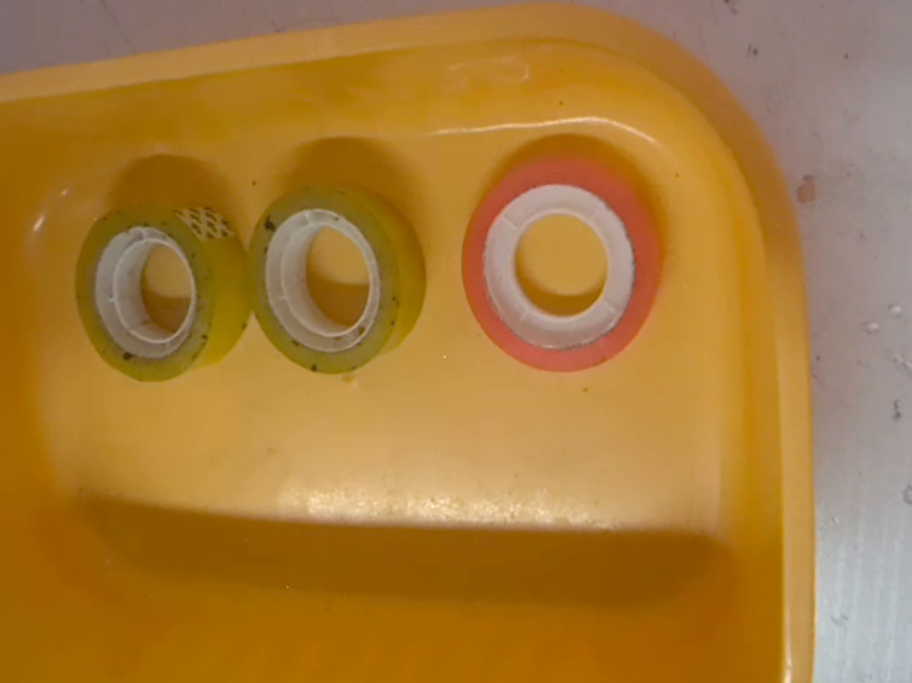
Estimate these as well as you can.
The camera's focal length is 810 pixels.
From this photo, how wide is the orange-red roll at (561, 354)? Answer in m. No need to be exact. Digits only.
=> 0.05
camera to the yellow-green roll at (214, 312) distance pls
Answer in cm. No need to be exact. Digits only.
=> 23
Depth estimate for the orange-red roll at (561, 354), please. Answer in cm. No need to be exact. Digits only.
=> 22
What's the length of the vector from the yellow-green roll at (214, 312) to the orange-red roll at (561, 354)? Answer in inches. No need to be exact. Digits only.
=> 4
